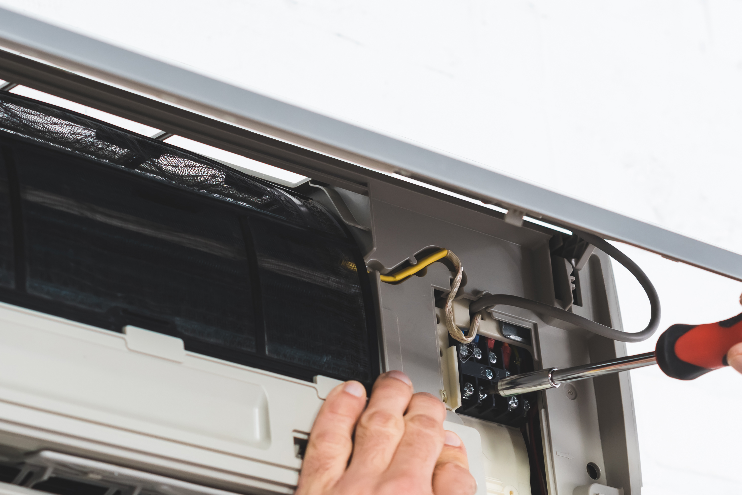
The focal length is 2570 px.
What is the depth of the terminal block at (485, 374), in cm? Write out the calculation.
Endpoints: (498, 338), (499, 423)
Actual span ≈ 4.2 cm
Span in the image = √((499 - 498)² + (423 - 338)²) = 85 px
Distance from the camera = focal length × actual span / span in the image = 2570 × 4.2 / 85 = 127.0 cm
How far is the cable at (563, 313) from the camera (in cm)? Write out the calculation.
Endpoints: (471, 302), (651, 336)
Actual span ≈ 9.1 cm
Span in the image = √((651 - 471)² + (336 - 302)²) = 183 px
Distance from the camera = focal length × actual span / span in the image = 2570 × 9.1 / 183 = 127.8 cm
